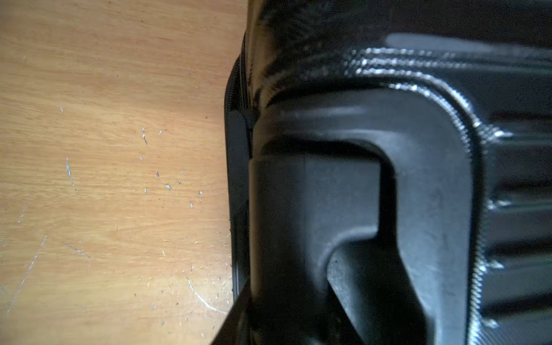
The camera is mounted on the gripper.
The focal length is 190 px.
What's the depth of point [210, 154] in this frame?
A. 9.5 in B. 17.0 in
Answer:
A
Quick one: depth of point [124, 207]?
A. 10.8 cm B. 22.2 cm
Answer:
B
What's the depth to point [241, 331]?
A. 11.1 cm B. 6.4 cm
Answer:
B
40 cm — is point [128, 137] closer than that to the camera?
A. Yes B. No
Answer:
A
